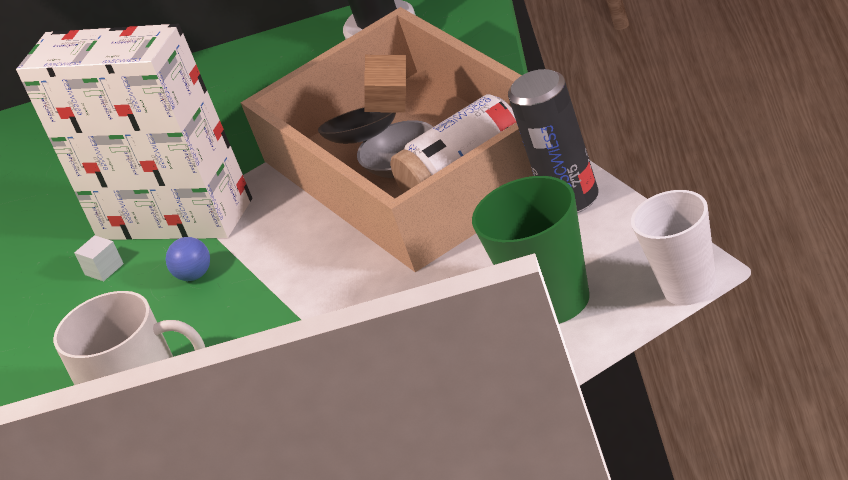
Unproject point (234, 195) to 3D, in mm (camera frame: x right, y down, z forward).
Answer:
(-188, -44, 2204)

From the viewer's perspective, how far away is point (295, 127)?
227.7 cm

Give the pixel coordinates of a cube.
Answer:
[385, 83]

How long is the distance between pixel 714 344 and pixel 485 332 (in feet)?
6.234

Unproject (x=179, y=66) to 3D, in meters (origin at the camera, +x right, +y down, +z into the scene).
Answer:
(-0.233, -0.165, 2.116)

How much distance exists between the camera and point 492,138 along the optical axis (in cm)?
205.6

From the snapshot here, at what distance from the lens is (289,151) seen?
7.183ft

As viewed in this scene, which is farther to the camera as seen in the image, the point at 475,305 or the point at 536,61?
the point at 536,61

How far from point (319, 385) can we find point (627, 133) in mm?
2399

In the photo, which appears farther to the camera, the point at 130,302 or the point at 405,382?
the point at 130,302

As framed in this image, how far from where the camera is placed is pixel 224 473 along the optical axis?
1490mm

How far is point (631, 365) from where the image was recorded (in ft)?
9.257

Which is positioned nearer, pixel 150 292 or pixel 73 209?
pixel 150 292

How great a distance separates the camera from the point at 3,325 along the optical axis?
7.176 feet

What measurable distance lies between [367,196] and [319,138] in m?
0.247

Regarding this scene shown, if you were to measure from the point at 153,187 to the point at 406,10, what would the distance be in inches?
12.95

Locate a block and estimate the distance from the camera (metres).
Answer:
(99, 258), 2.187 metres

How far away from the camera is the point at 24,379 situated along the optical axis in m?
2.103

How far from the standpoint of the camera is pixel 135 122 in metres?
2.131
